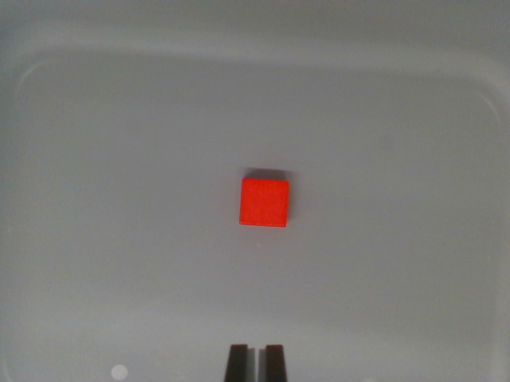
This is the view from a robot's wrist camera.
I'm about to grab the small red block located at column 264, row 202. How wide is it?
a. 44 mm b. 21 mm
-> a
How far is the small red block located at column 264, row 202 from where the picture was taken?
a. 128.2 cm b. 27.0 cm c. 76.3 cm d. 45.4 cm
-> d
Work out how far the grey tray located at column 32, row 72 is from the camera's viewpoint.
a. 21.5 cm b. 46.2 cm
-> b
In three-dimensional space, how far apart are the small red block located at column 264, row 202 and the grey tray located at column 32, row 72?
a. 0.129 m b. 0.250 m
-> b
